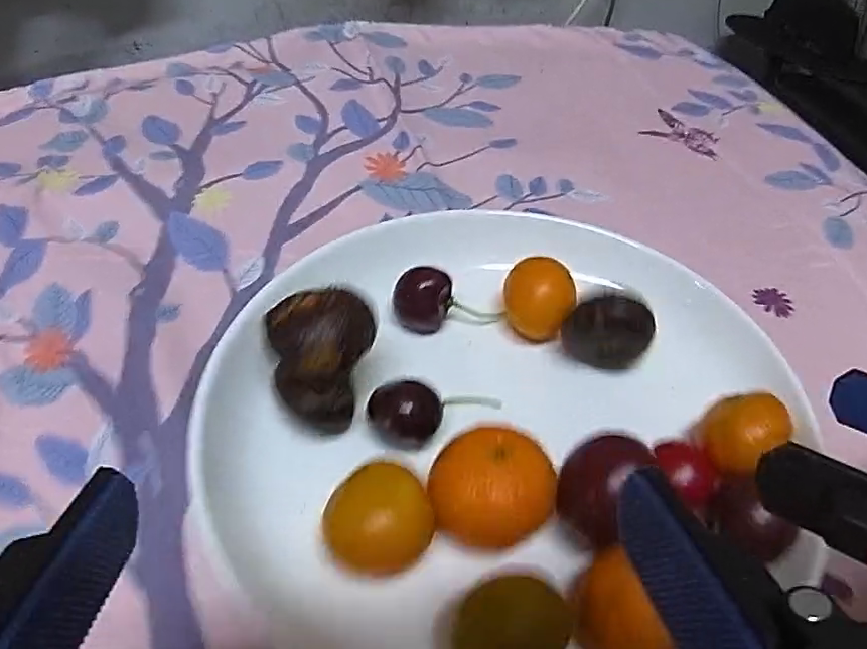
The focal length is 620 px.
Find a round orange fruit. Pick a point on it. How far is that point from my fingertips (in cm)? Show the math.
Where the fingertips would meet: at (375, 469), depth ≈ 13.1 cm
Round orange fruit: at (493, 482), depth ≈ 19.6 cm
Ahead = object depth − fingertip depth = 19.6 − 13.1 = 6.5 cm
Right of the fingertips ≈ 3.9 cm
Down from the fingertips ≈ 2.3 cm
Straight-line distance = √(ahead² + right² + down²) = √(6.5² + 3.9² + 2.3²) = 7.9 cm
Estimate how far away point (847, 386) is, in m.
0.157
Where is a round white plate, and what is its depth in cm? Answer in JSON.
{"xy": [365, 641], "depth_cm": 18.2}
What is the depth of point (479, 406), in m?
0.260
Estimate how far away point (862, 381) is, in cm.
15.2
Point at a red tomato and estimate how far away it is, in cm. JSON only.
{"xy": [684, 464], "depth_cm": 20.6}
